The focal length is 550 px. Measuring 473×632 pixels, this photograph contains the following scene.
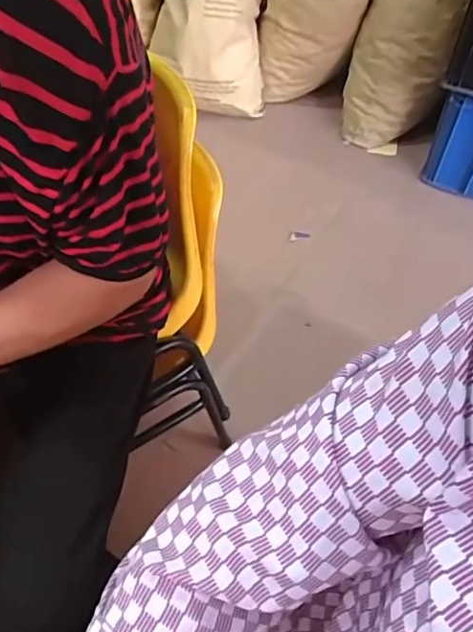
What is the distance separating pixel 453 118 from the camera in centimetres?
140.8

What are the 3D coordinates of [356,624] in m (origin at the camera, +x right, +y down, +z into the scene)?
(0.079, 0.202, 0.363)

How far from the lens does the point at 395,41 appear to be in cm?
144.9

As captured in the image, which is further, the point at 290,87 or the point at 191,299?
the point at 290,87

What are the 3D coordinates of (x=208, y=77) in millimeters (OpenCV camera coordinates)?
(-85, -710, 1641)

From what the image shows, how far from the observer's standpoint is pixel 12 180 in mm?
464

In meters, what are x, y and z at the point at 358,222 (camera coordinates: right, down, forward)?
(0.371, -0.283, 1.681)

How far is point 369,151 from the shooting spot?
5.453 ft

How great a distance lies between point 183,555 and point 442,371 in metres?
0.181

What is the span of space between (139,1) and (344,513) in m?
1.735

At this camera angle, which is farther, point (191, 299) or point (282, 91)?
point (282, 91)

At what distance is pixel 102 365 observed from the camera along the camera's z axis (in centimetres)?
62.8

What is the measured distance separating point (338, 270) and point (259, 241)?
0.275 meters

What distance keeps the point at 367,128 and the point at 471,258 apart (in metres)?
0.523

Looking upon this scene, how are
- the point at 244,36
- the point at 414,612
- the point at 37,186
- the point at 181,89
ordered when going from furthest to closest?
the point at 244,36 > the point at 181,89 > the point at 37,186 > the point at 414,612

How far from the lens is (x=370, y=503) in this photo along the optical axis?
10.79 inches

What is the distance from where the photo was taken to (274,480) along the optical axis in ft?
1.012

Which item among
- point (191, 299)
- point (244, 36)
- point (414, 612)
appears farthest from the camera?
point (244, 36)

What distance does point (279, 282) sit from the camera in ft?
5.702

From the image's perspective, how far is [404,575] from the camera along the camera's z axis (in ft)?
1.008

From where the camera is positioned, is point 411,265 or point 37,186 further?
point 411,265

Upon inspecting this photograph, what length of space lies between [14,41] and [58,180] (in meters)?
0.106

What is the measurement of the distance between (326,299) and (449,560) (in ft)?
5.077
